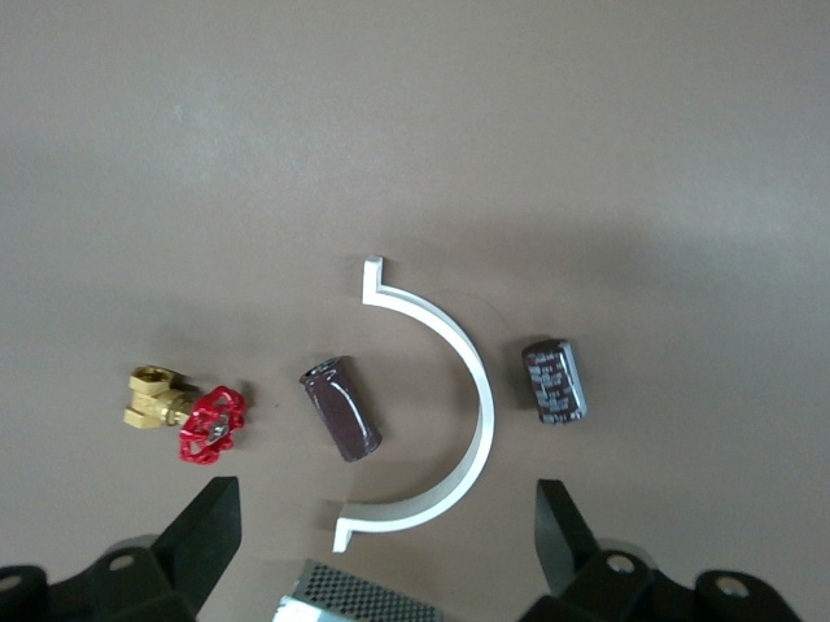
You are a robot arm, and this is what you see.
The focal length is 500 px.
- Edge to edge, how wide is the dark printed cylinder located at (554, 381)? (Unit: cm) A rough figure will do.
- 3 centimeters.
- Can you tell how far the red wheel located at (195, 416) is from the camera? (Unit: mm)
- 296 millimeters.
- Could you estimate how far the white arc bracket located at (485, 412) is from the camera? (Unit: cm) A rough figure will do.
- 31 centimeters.
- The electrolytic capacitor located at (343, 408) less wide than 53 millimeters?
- Yes.
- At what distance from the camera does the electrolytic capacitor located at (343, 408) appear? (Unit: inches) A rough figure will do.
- 12 inches.
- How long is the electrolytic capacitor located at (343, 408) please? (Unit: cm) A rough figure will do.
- 6 centimeters.
